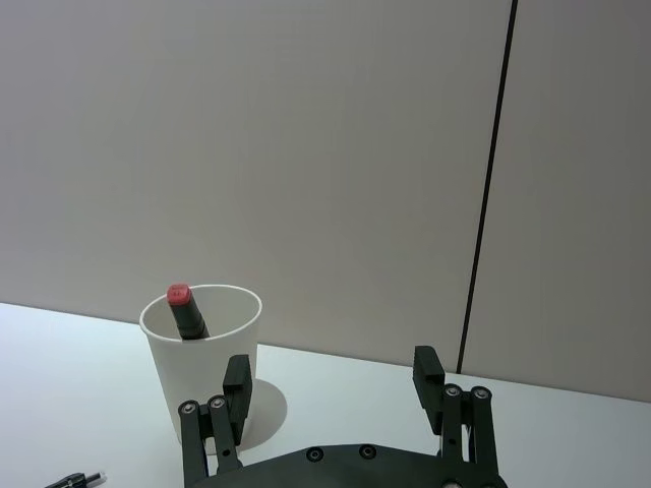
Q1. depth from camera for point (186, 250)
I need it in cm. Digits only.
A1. 45.6

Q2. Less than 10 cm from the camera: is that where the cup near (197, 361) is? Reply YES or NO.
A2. NO

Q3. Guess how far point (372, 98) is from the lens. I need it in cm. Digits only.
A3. 34.6

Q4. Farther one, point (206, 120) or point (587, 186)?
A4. point (206, 120)

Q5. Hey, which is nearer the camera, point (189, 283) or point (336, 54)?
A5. point (336, 54)

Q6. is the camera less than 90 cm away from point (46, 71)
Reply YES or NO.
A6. YES

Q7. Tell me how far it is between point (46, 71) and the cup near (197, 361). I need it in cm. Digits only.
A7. 34.9

